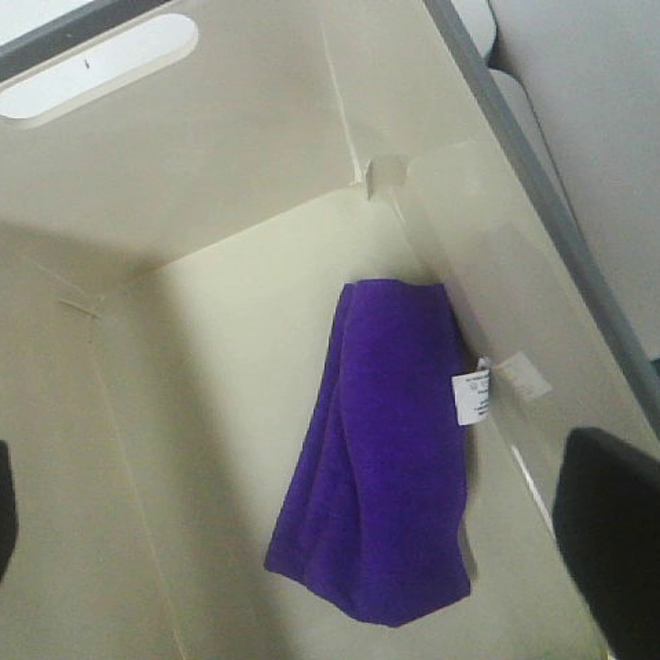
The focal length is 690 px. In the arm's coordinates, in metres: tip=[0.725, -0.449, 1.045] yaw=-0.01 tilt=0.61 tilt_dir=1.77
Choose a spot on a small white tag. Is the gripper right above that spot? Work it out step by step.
Small white tag: pixel (472, 396)
Going straight down, the gripper lands at: (335, 475)
Gap right in the picture ≈ 0.071 m
Gap up in the picture ≈ 0.040 m
Picture right, in the arm's axes = (cos(yaw), sin(yaw)) = (cos(-0.01), sin(-0.01)) = (1.000, -0.010)
Picture up, in the arm's axes = (-sin(yaw), cos(yaw)) = (0.010, 1.000)
Move = gap right * picture right + gap up * picture up = 0.071 * (1.000, -0.010) + 0.040 * (0.010, 1.000) = (0.071, 0.039) m
New position = tip + move = (0.725, -0.449) + (0.071, 0.039) = (0.796, -0.410) m
Length of the move = sqrt(0.071^2 + 0.039^2) = 0.081 m
Lined up (within 0.02 m)? 0.081 >= 0.02, so no
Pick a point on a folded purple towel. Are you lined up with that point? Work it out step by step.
Folded purple towel: pixel (384, 447)
Going straight down, the gripper lands at: (335, 475)
Gap right in the picture ≈ 0.025 m
Gap up in the picture ≈ 0.013 m
Picture right, in the arm's axes = (cos(yaw), sin(yaw)) = (cos(-0.01), sin(-0.01)) = (1.000, -0.010)
Picture up, in the arm's axes = (-sin(yaw), cos(yaw)) = (0.010, 1.000)
Move = gap right * picture right + gap up * picture up = 0.025 * (1.000, -0.010) + 0.013 * (0.010, 1.000) = (0.025, 0.013) m
New position = tip + move = (0.725, -0.449) + (0.025, 0.013) = (0.750, -0.436) m
Length of the move = sqrt(0.025^2 + 0.013^2) = 0.028 m
Lined up (within 0.02 m)? 0.028 >= 0.02, so no
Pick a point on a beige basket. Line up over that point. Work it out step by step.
Beige basket: pixel (117, 206)
Going straight down, the gripper lands at: (335, 475)
Gap right in the picture ≈ -0.109 m
Gap up in the picture ≈ 0.135 m
Picture right, in the arm's axes = (cos(yaw), sin(yaw)) = (cos(-0.01), sin(-0.01)) = (1.000, -0.010)
Picture up, in the arm's axes = (-sin(yaw), cos(yaw)) = (0.010, 1.000)
Move = gap right * picture right + gap up * picture up = -0.109 * (1.000, -0.010) + 0.135 * (0.010, 1.000) = (-0.108, 0.136) m
New position = tip + move = (0.725, -0.449) + (-0.108, 0.136) = (0.617, -0.313) m
Length of the move = sqrt((-0.108)^2 + 0.136^2) = 0.174 m
Lined up before the move (within 0.02 m)? 0.174 >= 0.02, so no
